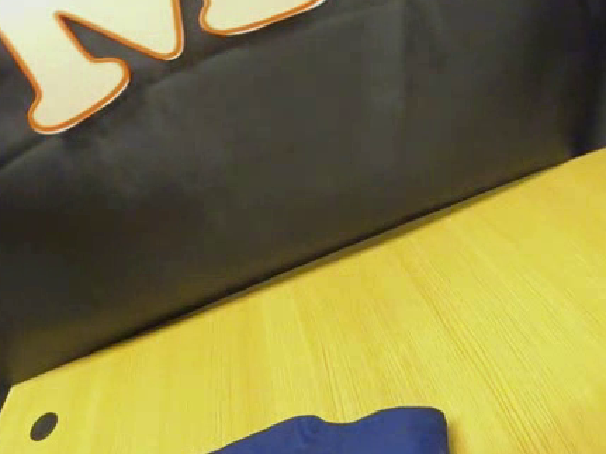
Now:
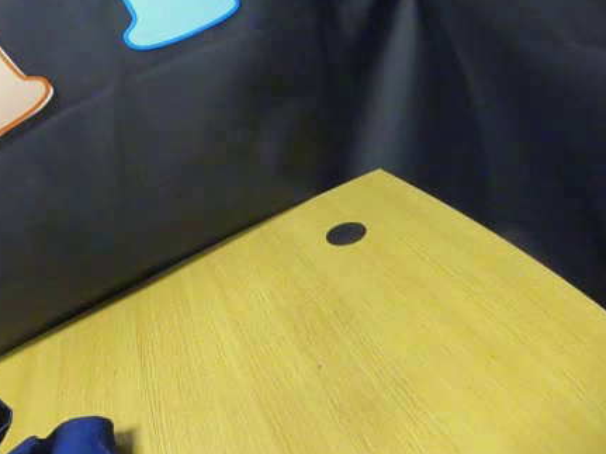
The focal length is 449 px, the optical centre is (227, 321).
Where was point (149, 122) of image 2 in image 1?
[438, 49]
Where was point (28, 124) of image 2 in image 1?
[299, 20]
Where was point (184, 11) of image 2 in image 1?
out of view
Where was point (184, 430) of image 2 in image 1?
[545, 406]
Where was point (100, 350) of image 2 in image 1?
[374, 305]
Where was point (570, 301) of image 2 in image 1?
out of view
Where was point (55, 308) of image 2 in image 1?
[293, 251]
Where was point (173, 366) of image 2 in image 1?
[497, 328]
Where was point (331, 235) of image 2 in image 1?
out of view
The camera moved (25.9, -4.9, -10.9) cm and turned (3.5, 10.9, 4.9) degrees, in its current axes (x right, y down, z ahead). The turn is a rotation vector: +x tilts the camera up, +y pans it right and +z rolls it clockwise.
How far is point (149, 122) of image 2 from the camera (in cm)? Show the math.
Same point in image 1: (438, 49)
Lens distortion: too large to triangulate
Estimated depth ~ 59.0 cm
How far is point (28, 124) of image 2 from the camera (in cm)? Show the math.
Same point in image 1: (299, 20)
Lens distortion: too large to triangulate
Estimated depth ~ 54.8 cm
